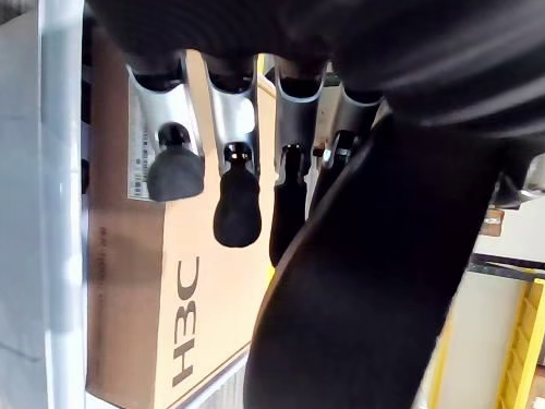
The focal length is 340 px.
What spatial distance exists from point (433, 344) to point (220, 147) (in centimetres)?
9.5

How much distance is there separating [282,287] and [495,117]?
7.2 cm

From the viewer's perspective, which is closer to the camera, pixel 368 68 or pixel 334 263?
pixel 368 68

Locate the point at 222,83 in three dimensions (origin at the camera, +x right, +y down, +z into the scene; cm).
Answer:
(-1.5, -3.6, 10.9)

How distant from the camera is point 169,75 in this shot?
0.344 feet

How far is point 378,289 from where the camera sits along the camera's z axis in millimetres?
100

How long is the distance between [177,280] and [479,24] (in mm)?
363

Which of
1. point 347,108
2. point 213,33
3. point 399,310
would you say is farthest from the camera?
point 347,108

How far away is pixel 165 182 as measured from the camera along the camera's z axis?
0.129m

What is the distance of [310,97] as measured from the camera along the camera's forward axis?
0.114 metres

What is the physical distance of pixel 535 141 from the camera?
81 mm

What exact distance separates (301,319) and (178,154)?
0.071 metres

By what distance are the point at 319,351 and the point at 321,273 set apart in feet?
0.080

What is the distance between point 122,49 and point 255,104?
43 mm

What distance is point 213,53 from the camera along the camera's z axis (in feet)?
0.274

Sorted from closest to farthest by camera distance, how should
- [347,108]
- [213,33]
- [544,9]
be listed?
[544,9] < [213,33] < [347,108]

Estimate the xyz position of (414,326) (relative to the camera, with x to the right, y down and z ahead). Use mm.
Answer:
(41, 35, 93)

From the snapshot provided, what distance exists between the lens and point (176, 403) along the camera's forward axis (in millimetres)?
373

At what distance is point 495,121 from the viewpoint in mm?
68

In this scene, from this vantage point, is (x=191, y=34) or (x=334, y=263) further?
(x=334, y=263)

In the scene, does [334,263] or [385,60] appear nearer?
[385,60]

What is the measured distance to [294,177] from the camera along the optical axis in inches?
5.49

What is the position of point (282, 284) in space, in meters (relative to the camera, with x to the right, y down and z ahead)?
(0.003, 0.026, 0.109)
